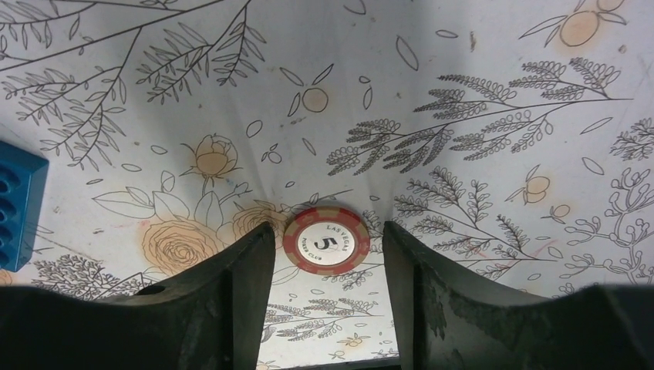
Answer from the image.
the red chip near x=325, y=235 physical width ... 3.9 centimetres.
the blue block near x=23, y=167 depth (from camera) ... 12.5 centimetres.
